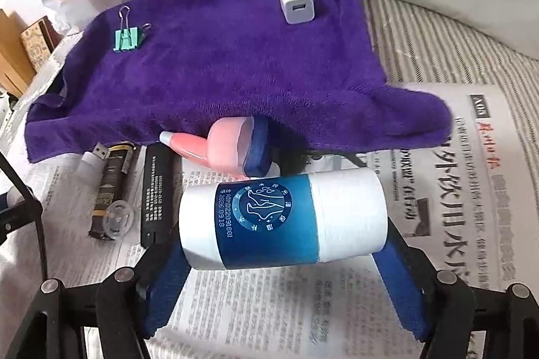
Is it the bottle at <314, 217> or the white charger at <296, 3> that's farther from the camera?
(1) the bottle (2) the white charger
2

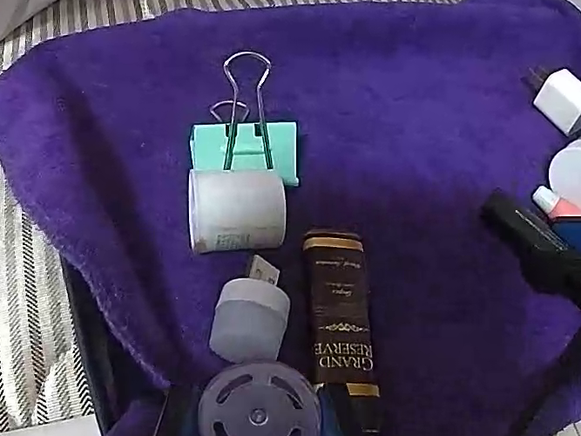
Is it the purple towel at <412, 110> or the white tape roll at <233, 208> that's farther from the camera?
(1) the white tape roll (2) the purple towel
2

